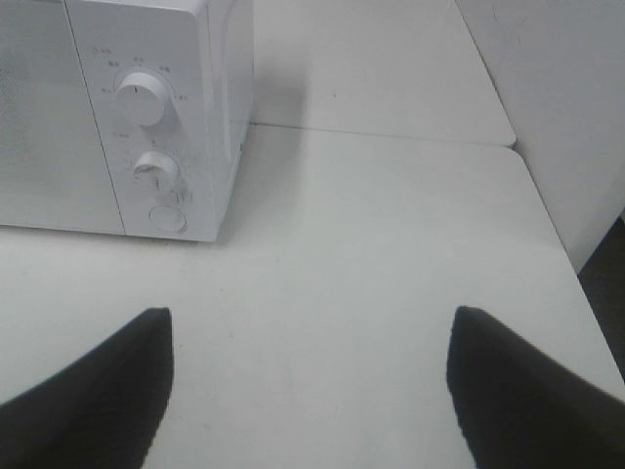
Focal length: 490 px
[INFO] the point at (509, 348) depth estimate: 96 mm.
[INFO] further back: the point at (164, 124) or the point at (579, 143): The point at (579, 143).
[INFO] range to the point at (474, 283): 512 mm.
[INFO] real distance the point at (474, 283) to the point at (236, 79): 333 mm.
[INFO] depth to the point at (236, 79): 529 mm.
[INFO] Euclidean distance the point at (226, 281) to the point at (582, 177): 399 mm.
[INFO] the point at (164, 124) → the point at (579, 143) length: 443 mm.
